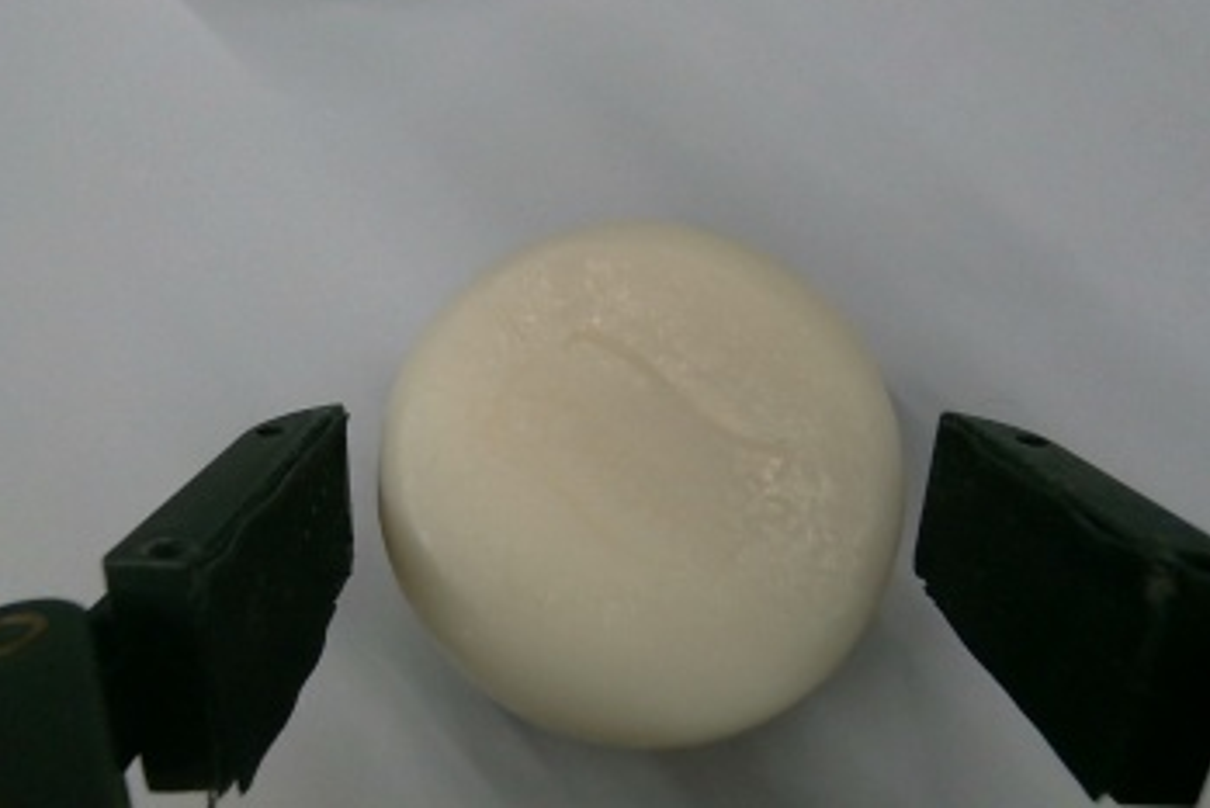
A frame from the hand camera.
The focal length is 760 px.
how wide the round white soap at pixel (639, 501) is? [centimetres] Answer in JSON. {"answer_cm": 6.2}
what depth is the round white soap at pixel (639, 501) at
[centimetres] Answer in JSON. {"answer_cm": 8.8}
